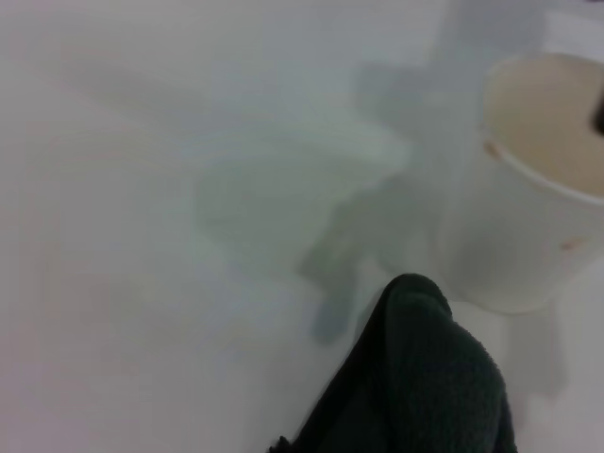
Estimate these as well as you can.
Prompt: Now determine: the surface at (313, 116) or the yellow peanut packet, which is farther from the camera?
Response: Yellow peanut packet not visible.

Prompt: I'd like the distance from the camera to the surface at (150, 28). Report lengths in inches. A rough figure will do.
Response: 12 in.

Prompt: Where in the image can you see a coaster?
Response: Can't see any coaster.

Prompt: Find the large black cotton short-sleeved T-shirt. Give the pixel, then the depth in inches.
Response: No large black cotton short-sleeved T-shirt in view.

Prompt: Where in the image can you see the cup?
Response: (528, 198)

